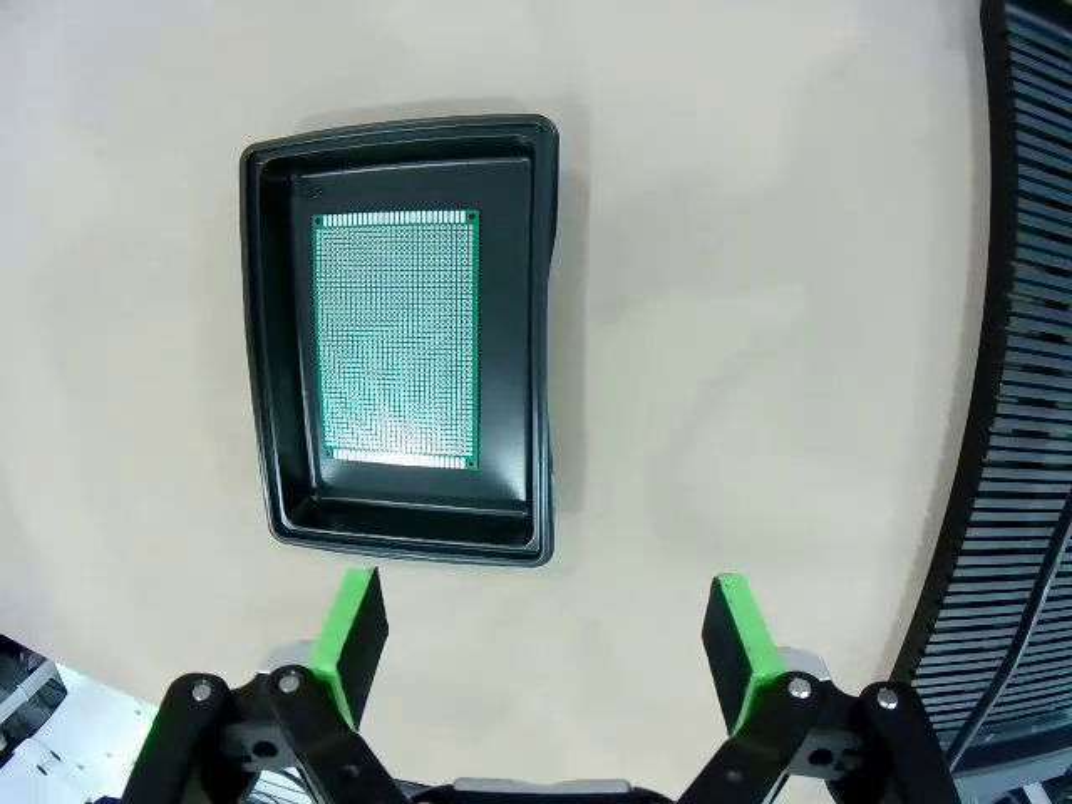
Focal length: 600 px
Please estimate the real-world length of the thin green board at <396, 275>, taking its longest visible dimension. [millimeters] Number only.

120

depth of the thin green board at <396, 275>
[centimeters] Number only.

26.2

